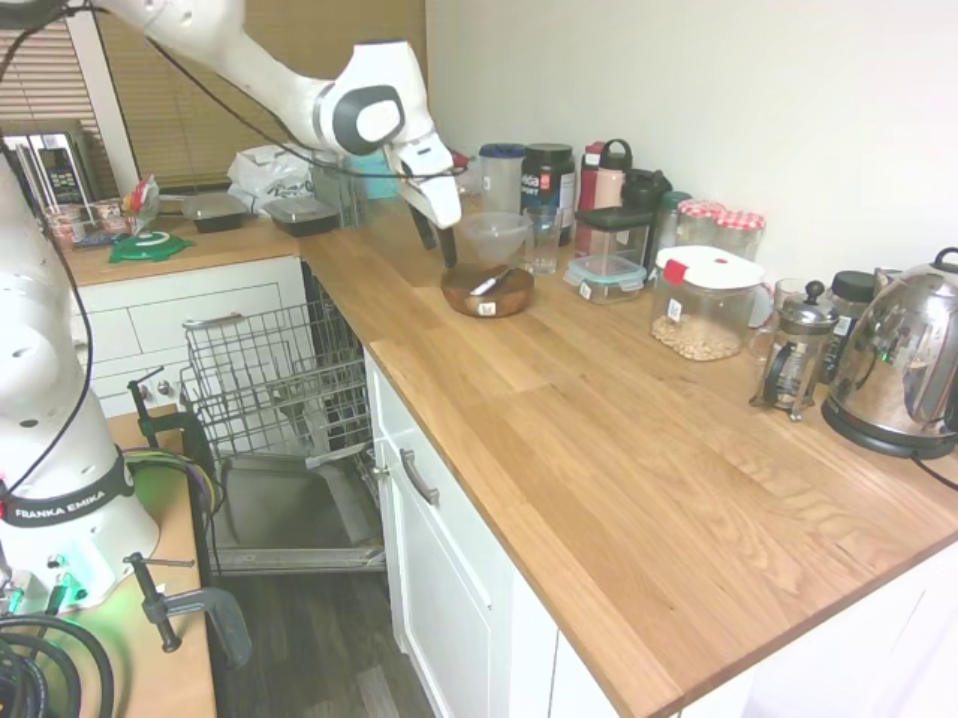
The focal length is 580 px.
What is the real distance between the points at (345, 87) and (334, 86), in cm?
2.1
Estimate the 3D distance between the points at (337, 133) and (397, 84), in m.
0.11
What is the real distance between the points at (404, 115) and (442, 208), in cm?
13.6
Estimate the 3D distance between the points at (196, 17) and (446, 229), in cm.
43.3
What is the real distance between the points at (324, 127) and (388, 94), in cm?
9.6
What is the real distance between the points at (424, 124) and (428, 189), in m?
0.10
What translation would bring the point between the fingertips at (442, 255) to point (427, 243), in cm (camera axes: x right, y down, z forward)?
-2.8, -2.5, 2.1
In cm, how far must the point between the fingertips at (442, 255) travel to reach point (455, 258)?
5.0
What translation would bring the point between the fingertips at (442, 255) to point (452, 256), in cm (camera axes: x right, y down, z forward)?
2.0, 1.1, -4.7
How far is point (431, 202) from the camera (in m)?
0.85
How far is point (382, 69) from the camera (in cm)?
77.7
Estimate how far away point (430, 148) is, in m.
0.85
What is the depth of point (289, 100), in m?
0.81
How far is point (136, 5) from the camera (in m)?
0.57
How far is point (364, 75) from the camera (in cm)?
76.7
